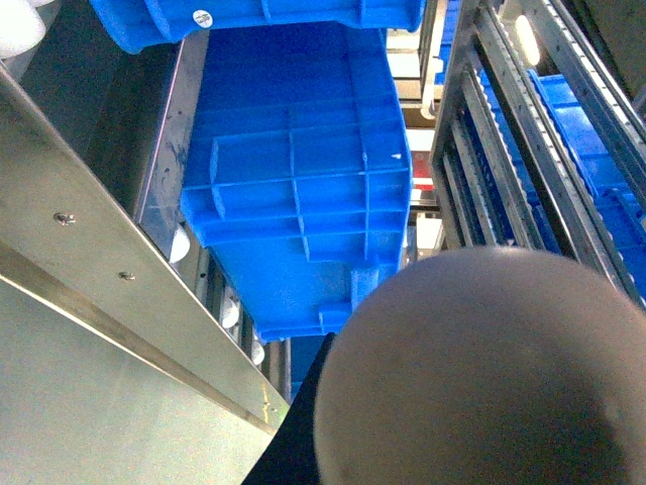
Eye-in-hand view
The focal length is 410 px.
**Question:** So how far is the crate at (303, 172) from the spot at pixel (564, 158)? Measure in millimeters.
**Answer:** Roughly 570 millimeters.

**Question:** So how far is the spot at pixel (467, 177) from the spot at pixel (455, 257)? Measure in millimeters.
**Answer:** Roughly 1033 millimeters.

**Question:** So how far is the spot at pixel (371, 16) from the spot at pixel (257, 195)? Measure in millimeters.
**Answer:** Roughly 132 millimeters.

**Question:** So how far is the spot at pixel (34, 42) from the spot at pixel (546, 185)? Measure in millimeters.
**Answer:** Roughly 748 millimeters.

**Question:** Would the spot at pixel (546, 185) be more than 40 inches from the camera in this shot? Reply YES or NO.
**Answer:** NO

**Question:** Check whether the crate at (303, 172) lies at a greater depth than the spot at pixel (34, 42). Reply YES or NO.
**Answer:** YES

